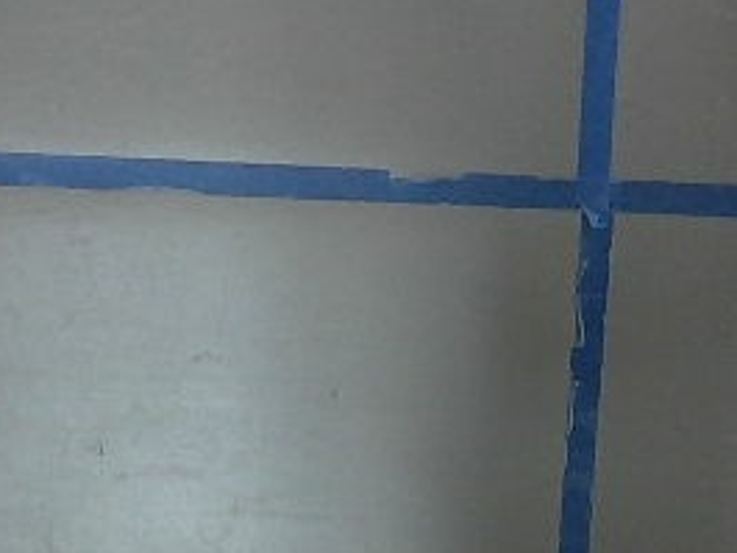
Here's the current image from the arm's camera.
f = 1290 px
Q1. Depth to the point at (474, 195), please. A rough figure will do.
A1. 16 inches.

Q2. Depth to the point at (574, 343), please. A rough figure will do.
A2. 16 inches.

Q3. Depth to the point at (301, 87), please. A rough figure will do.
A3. 16 inches.

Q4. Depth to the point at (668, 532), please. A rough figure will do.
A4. 16 inches.

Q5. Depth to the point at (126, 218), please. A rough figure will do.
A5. 16 inches.

